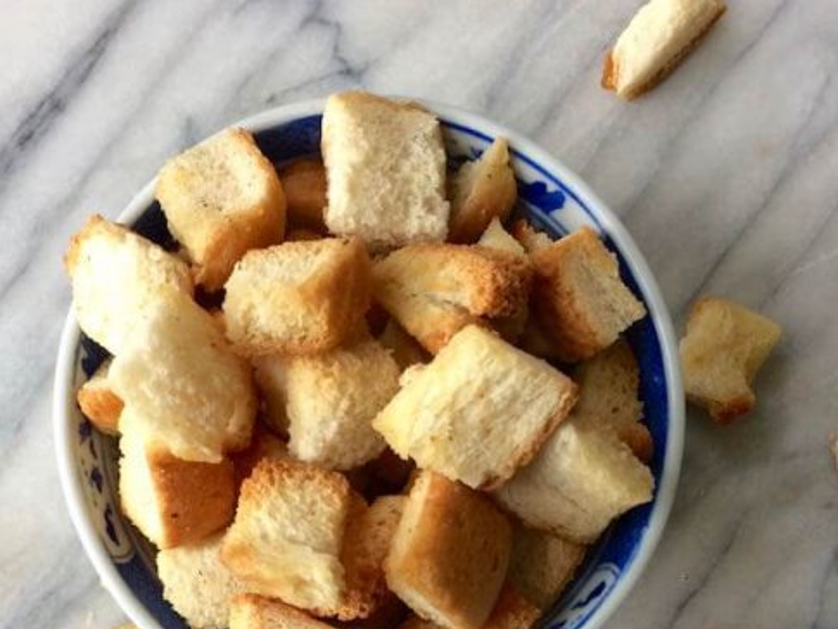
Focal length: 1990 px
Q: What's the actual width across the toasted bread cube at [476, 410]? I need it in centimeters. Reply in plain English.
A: The width across the toasted bread cube at [476, 410] works out to 2.6cm.
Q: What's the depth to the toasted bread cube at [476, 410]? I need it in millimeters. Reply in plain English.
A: Measured from the camera, the toasted bread cube at [476, 410] is 337mm away.
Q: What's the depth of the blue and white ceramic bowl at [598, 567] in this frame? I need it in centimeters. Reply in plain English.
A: Along the camera's viewing axis, the blue and white ceramic bowl at [598, 567] is 36.3cm out.
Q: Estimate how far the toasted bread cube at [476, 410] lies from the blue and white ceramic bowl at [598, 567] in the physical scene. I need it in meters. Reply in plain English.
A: The real-world distance between the blue and white ceramic bowl at [598, 567] and the toasted bread cube at [476, 410] is approximately 0.045m.
